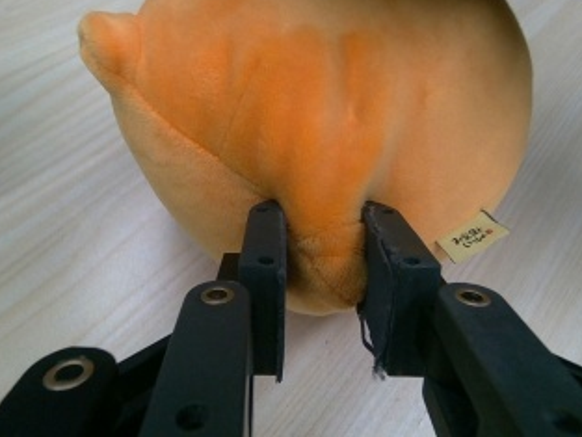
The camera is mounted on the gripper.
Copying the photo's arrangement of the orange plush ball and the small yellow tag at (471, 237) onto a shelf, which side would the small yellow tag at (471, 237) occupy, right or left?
Right
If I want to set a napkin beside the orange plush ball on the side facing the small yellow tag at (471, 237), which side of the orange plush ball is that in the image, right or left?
Right
